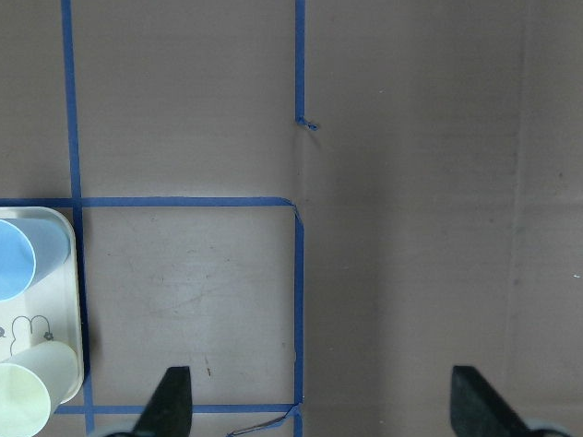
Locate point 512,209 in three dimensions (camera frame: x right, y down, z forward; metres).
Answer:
(0.244, -0.010, 0.472)

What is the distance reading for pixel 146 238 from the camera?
18.46 inches

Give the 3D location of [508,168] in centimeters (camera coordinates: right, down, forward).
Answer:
(23.7, -5.5, 46.7)

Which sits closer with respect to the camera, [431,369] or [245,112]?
[245,112]

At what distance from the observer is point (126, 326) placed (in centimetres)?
48.0

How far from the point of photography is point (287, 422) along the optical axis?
0.495 metres

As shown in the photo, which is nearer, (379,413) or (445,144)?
(445,144)

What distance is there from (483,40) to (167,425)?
47.8 centimetres

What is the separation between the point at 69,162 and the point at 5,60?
12.2 centimetres

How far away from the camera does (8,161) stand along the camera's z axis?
458mm

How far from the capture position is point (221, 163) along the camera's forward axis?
0.461m

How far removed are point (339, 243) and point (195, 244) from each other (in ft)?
0.520

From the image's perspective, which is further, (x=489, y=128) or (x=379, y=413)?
(x=379, y=413)

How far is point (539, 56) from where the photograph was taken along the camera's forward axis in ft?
1.491

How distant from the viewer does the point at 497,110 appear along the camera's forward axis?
460 millimetres

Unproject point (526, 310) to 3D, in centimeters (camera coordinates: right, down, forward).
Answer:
(26.7, 10.5, 48.6)

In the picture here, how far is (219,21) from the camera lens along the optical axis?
44.4 cm

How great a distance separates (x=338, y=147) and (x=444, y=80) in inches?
5.21

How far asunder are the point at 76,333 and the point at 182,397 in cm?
40.9

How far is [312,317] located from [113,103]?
1.034 feet

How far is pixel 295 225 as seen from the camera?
0.470m
